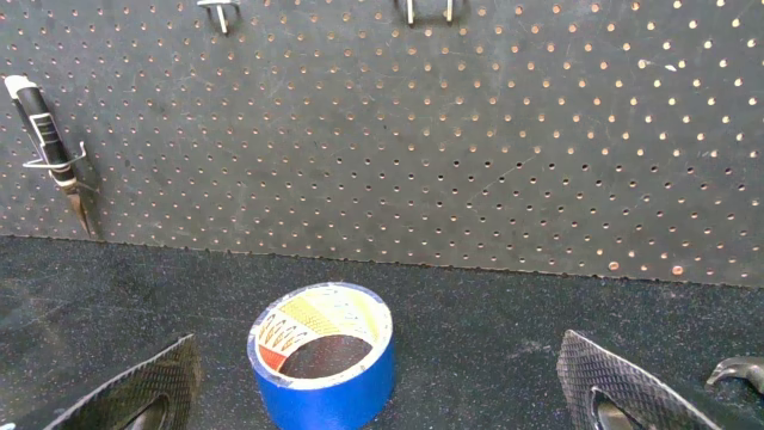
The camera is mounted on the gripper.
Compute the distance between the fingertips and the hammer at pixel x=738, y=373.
29.1 cm
